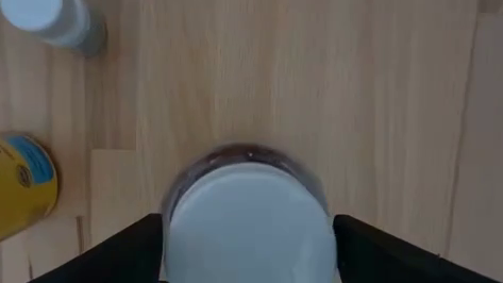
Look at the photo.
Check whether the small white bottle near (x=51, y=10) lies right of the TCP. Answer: nope
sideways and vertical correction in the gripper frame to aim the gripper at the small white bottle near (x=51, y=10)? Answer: 100 mm left / 75 mm up
